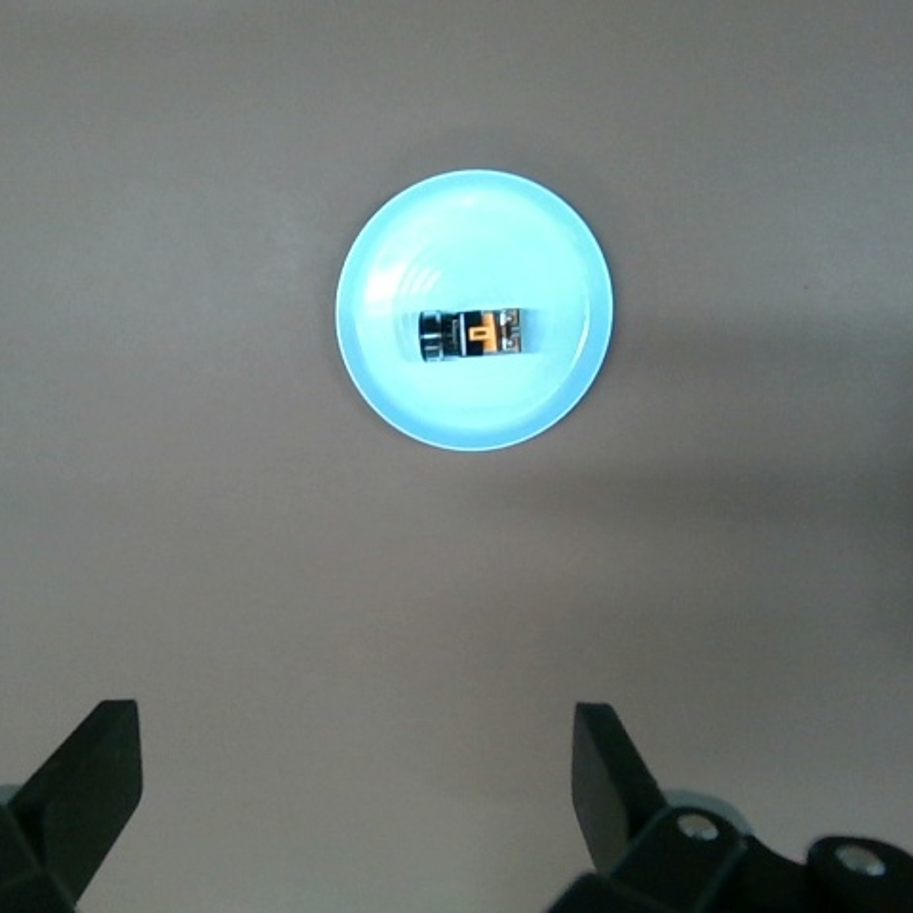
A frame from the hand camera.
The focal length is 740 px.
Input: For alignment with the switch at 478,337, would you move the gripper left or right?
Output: right
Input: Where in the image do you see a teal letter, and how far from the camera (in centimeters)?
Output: I don't see a teal letter.
